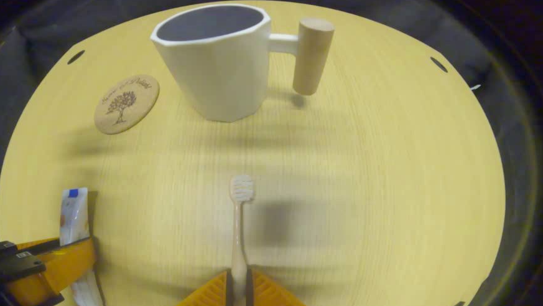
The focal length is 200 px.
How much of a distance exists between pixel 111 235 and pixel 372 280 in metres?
0.27

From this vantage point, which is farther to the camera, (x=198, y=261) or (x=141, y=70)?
(x=141, y=70)

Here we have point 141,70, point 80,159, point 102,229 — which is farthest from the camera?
point 141,70

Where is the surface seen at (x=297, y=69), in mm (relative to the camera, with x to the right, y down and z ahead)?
(24, -80, 155)

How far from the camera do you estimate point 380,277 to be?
5.50 inches

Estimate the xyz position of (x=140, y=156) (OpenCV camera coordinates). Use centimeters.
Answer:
(-13.1, -0.1, 17.1)

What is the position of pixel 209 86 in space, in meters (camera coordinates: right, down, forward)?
(-0.043, -0.056, 0.135)

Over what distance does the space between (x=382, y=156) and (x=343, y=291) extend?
15.5 centimetres

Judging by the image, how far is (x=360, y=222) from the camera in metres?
0.16

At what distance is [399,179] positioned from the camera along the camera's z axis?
0.18 meters

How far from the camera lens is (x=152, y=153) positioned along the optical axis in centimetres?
17.3

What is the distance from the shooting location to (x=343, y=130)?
7.72 inches

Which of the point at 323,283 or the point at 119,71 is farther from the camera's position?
the point at 119,71

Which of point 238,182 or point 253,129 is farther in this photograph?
point 253,129

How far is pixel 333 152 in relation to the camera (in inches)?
7.29

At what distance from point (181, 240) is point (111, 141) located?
0.504 feet

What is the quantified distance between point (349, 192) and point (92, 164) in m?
0.28

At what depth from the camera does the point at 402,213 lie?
167 millimetres

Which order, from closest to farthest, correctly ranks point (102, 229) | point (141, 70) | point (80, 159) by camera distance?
point (102, 229) → point (80, 159) → point (141, 70)

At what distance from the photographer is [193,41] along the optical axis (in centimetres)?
9.2

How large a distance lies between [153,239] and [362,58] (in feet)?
1.23

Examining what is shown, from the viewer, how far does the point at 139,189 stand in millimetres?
157

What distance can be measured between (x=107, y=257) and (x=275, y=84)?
0.28 meters
